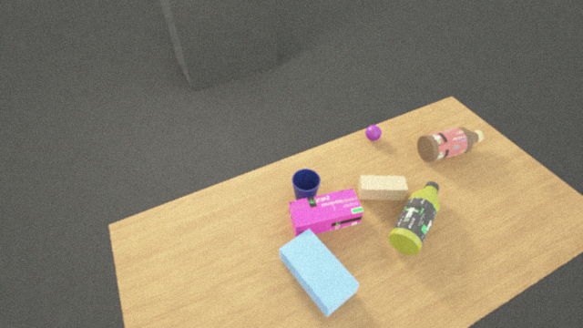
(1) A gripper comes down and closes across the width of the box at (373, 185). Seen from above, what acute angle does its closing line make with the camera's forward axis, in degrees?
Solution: ~2°
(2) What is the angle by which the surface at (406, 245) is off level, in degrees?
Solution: ~90°
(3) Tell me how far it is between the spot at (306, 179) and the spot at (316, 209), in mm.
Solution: ~98 millimeters
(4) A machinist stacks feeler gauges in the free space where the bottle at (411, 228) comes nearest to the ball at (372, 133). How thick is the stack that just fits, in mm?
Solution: ~179 millimeters
